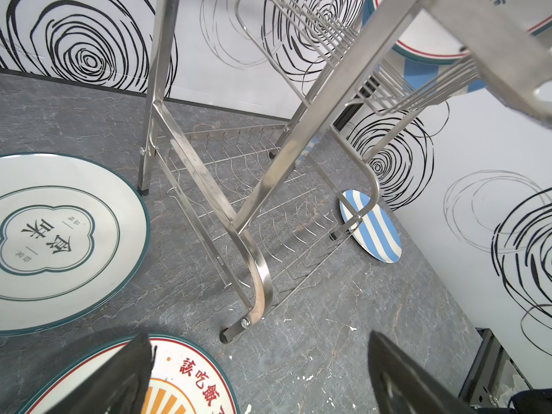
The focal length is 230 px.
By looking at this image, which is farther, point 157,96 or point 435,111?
point 435,111

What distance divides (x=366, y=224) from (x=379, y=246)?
5.9 cm

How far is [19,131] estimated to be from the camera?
0.947 feet

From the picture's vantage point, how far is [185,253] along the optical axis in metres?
0.321

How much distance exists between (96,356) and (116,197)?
17.5 cm

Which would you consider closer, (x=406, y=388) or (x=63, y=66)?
(x=406, y=388)

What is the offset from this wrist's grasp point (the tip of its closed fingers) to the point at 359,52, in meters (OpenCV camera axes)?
(0.043, -0.115, 0.011)

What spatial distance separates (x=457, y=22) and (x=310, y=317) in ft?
1.200

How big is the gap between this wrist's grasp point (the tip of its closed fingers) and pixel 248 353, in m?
0.240

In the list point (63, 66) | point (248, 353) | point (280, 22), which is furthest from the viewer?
point (280, 22)

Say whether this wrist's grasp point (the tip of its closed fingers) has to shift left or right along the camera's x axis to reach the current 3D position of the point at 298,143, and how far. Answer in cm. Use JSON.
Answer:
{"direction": "right", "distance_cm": 1.9}

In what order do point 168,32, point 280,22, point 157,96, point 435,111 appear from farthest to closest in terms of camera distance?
point 435,111 → point 280,22 → point 157,96 → point 168,32

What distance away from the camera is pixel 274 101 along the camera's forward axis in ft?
2.225

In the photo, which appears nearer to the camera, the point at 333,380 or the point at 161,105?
the point at 161,105

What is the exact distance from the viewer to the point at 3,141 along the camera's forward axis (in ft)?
0.892

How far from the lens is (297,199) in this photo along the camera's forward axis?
52.6 centimetres

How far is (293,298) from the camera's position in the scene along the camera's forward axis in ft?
1.237

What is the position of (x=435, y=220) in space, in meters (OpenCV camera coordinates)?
(0.470, 0.037, 0.718)

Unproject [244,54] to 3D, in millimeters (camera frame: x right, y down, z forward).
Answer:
(-74, -328, 533)

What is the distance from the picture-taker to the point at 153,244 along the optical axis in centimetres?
30.4

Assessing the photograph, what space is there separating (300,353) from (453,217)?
60.4 cm

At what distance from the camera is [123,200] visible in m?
0.296

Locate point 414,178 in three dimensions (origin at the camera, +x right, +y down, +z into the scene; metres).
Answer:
(0.428, -0.081, 0.751)

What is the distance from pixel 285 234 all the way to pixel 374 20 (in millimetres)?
370

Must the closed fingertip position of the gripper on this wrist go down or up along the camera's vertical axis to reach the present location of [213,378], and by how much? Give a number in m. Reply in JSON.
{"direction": "down", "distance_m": 0.123}

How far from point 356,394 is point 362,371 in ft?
0.116

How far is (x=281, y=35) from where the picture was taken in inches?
21.38
